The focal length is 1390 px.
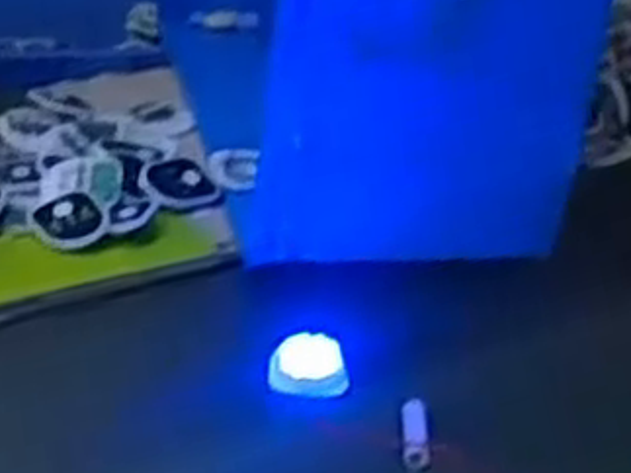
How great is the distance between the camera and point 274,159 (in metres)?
0.953

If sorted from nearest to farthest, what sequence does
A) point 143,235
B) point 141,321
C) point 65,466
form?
point 65,466 < point 141,321 < point 143,235

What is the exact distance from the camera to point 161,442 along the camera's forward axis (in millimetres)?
825

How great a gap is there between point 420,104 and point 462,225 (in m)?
0.095

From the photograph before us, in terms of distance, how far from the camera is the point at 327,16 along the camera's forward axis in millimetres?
907

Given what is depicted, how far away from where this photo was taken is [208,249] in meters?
0.995

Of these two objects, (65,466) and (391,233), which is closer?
(65,466)

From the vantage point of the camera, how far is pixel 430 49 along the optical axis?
932 millimetres

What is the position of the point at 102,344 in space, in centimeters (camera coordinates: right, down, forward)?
(-13.2, 6.7, 86.9)

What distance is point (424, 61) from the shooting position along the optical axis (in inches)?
36.82

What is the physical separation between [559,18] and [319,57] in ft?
0.533

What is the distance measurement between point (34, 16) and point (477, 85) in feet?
4.306

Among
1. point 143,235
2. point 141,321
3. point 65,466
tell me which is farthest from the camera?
point 143,235

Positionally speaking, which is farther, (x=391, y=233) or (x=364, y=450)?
(x=391, y=233)

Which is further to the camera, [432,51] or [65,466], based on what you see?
[432,51]

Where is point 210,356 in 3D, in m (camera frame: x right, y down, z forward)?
(-0.067, 0.076, 0.885)

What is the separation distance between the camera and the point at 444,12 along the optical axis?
92.0 cm

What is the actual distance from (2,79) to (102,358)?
643mm

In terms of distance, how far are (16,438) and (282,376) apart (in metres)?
0.165

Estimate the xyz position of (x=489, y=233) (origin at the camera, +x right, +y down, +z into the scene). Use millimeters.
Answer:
(123, -2, 982)

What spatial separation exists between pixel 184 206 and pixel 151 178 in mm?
33

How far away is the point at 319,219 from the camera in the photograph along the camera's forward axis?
0.960 metres

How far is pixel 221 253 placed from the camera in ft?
3.279
